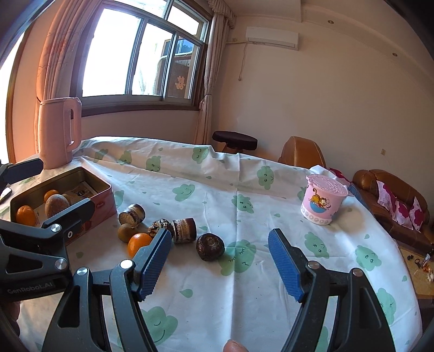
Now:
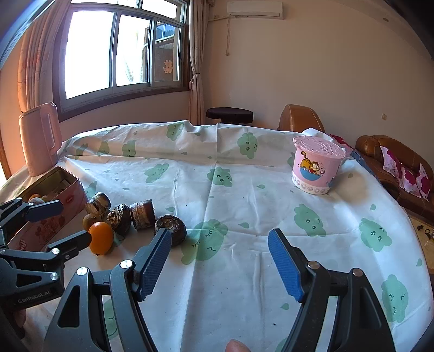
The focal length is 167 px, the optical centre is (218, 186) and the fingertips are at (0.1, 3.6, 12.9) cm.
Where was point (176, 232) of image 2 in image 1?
[218, 248]
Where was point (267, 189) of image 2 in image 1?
[282, 218]
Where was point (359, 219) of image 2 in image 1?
[355, 246]
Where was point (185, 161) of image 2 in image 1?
[209, 185]
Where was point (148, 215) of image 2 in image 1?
[191, 231]
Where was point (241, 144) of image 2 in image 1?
[260, 175]
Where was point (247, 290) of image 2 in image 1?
[275, 296]
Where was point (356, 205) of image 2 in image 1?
[353, 234]
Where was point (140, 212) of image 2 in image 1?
[184, 228]
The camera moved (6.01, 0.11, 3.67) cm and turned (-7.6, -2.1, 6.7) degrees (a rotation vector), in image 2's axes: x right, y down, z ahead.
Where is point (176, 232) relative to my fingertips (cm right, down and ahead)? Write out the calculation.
In image 1: (218, 248)
Lens distortion: small
Corrected for the turn = (218, 248) rotated by (7.6, 2.1, -6.7) degrees = (230, 223)
Disparity in x = 230 - 176 = 54 px
Pixels from centre = 230 - 218 = 12 px
Depth = (focal length × move right - pixels from centre × move ahead) / disparity = (167 × 6.01 - 12 × 3.67) / 54 = (1003.67 - 44.04) / 54 = 959.63 / 54 = 17.8 cm
Right of the camera ≈ -4.7 cm
Down from the camera ≈ 5.1 cm
Offset = (right, down, depth) - fingertips = (-4.7, 5.1, 17.8) - (0.1, 3.6, 12.9) = (-4.8, 1.5, 4.9) cm
Would the fingertips close on that exact spot? no
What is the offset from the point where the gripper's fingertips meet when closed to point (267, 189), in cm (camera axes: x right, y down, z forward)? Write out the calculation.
In image 1: (282, 218)
Lens distortion: too large to triangulate
Depth ≈ 27.4 cm
Right of the camera ≈ 8.2 cm
Down from the camera ≈ 0.5 cm
Offset = (right, down, depth) - fingertips = (8.2, 0.5, 27.4) - (0.1, 3.6, 12.9) = (8.1, -3.1, 14.5) cm
Would the fingertips close on that exact spot? no
